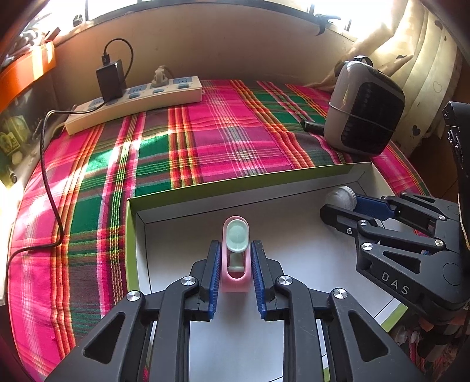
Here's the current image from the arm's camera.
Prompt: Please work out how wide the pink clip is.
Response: About 1.7 centimetres

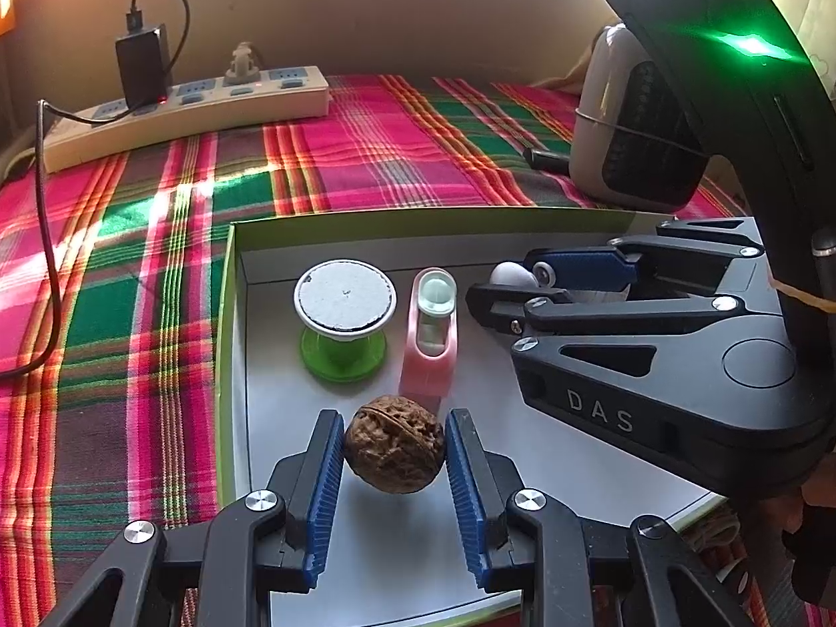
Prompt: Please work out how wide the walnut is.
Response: About 2.9 centimetres

